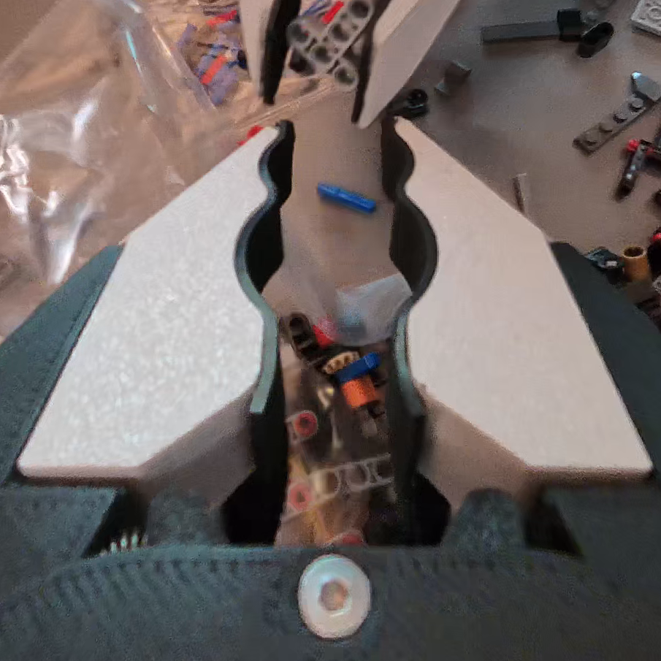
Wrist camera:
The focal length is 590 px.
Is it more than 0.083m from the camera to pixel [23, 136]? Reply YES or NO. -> YES
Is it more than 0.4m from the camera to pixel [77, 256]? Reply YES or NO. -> NO
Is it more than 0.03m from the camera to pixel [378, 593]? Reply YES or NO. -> YES
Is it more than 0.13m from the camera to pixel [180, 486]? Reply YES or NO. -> NO
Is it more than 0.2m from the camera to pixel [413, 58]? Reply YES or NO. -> NO
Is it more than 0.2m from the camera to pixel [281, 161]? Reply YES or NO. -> NO
